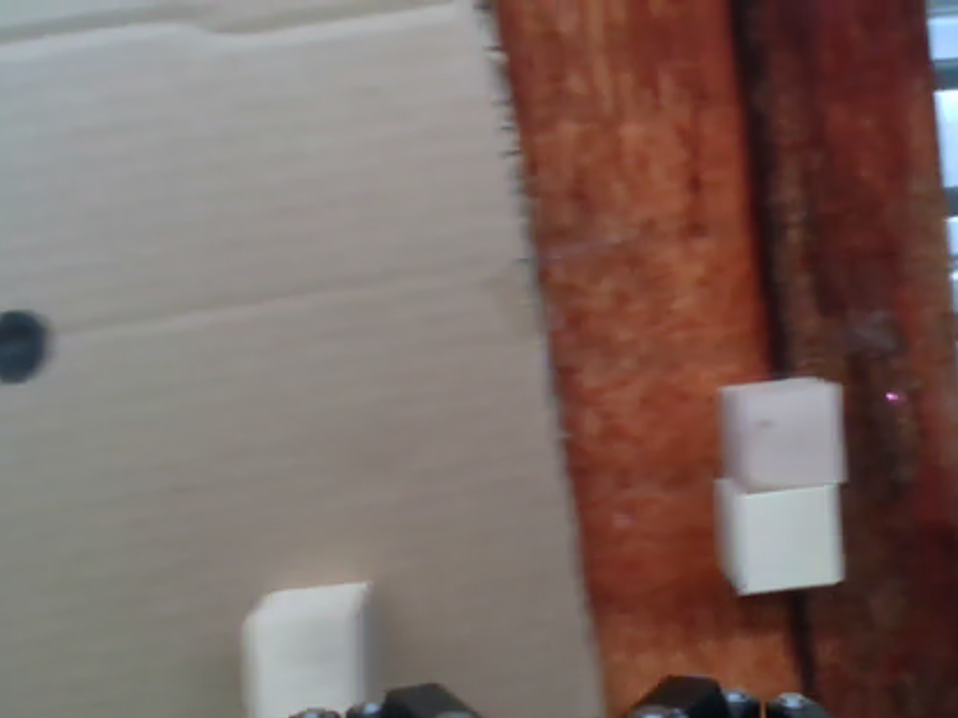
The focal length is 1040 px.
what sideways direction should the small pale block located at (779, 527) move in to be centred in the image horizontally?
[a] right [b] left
b
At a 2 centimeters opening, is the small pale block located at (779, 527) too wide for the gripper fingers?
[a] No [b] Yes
b
